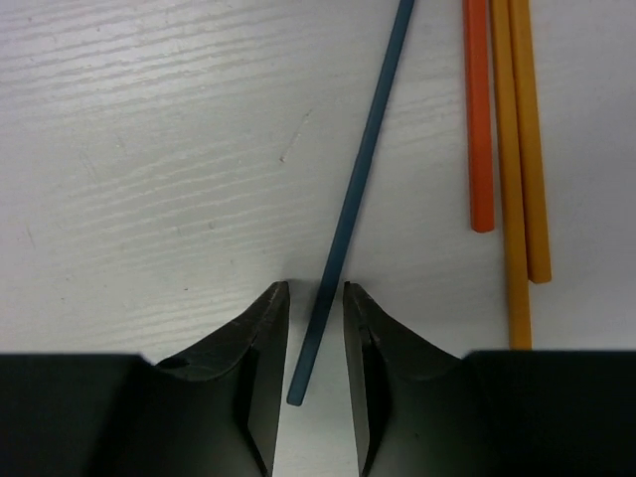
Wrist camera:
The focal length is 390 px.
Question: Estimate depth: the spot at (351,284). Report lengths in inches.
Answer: Approximately 5in

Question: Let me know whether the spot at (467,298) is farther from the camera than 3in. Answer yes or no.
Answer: Yes

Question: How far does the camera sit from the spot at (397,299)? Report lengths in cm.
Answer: Approximately 15cm

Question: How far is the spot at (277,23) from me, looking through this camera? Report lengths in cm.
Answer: Approximately 13cm

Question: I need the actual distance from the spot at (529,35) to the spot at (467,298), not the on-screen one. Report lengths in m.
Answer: Approximately 0.09m

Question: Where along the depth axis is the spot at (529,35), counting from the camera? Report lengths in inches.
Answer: Approximately 5in

